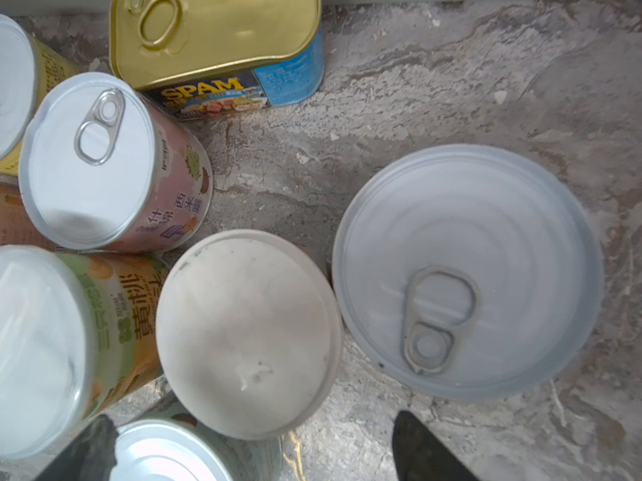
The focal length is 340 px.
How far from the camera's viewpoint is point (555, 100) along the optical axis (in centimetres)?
17.8

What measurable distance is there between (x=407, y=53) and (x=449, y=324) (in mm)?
131

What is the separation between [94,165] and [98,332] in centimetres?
7.0

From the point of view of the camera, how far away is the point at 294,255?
0.112 meters

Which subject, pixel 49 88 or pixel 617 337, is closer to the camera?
pixel 49 88

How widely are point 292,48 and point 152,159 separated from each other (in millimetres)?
72

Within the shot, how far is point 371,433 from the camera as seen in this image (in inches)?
7.00

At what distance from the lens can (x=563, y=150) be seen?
17.6 cm

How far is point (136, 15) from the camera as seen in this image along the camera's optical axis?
147 mm

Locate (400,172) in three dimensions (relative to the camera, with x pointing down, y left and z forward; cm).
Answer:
(-2.1, -2.5, 12.1)

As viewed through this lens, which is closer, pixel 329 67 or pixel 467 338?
pixel 467 338

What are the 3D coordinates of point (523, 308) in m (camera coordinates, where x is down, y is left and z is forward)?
(0.019, -0.059, 0.118)

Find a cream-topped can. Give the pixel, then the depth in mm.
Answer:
(248, 332), 110 mm

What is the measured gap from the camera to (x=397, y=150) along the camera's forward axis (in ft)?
0.598

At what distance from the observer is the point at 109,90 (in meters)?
0.135

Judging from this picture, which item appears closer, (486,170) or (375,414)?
(486,170)

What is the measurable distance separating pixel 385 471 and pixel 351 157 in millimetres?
147

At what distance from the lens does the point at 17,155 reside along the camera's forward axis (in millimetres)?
143
